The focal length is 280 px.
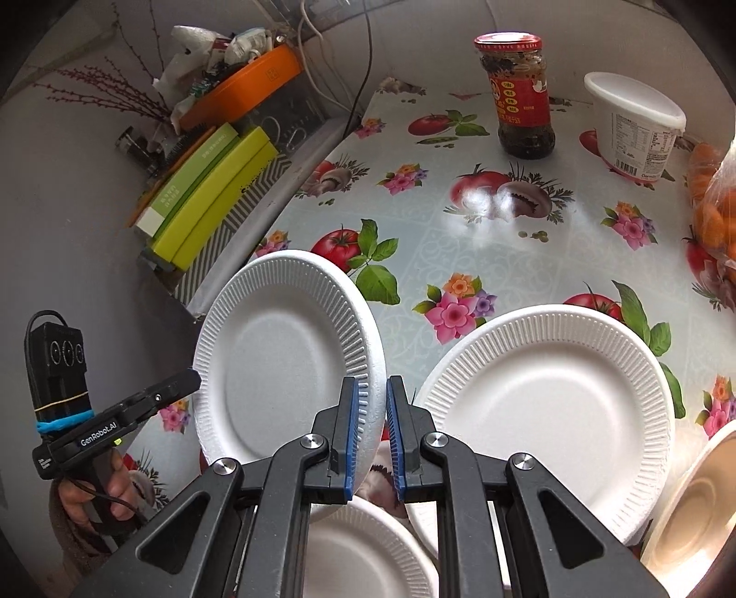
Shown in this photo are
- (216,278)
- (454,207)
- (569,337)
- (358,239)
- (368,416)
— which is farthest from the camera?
(216,278)

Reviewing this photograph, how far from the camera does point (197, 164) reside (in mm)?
369

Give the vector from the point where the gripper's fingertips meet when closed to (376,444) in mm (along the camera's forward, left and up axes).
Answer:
(-15, -3, -21)

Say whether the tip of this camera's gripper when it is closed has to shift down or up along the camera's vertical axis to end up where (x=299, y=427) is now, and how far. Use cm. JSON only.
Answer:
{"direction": "down", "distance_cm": 2.7}

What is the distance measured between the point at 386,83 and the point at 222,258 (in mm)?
416

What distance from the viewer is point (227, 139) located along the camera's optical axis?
39.3 cm

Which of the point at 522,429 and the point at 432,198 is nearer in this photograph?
the point at 522,429

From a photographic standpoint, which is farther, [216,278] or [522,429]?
[216,278]

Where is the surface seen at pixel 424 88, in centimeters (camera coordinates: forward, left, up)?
(37.1, -9.9, 38.9)

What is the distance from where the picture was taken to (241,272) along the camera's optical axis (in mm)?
180

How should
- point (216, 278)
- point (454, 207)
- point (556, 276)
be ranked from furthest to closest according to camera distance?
point (216, 278) → point (454, 207) → point (556, 276)

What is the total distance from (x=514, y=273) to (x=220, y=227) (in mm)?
432

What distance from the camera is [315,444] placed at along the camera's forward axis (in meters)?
0.08

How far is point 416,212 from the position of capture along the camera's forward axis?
0.862 ft

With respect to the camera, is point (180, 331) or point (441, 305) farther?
point (180, 331)

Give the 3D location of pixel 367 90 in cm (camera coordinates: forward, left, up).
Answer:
(41.5, 0.1, 42.0)

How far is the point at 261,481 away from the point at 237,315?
0.15 meters

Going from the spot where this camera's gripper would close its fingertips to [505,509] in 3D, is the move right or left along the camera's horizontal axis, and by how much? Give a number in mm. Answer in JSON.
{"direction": "right", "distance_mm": 38}

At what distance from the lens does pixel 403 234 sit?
25.7 centimetres

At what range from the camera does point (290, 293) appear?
16.5 cm

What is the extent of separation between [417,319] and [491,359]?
0.07 m

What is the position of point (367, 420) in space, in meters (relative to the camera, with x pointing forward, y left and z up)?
(0.116, 0.000, -0.047)

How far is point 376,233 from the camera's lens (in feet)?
0.90

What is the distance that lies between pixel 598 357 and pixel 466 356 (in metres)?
0.09

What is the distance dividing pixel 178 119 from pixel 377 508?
2.428ft

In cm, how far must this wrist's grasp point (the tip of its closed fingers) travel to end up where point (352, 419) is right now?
3.7

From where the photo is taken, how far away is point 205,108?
35.4cm
